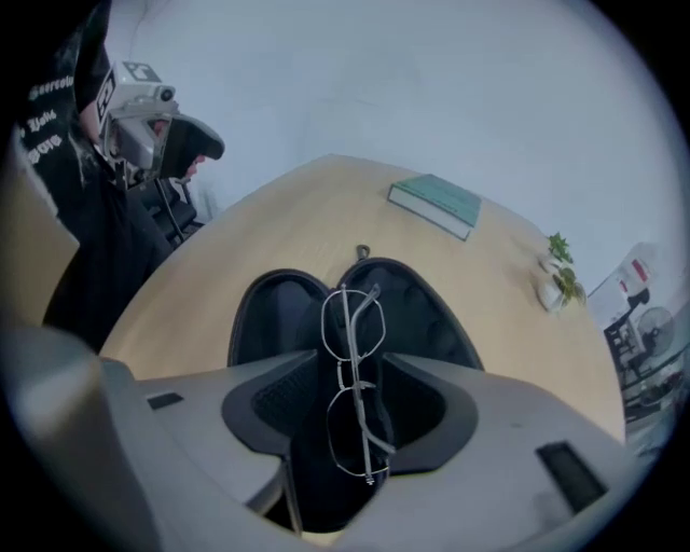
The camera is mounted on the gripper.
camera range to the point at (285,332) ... 11.7 centimeters
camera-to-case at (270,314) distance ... 11.6 centimeters
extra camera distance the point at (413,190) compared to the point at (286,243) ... 8.6 centimeters
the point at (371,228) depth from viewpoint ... 23.5 centimeters
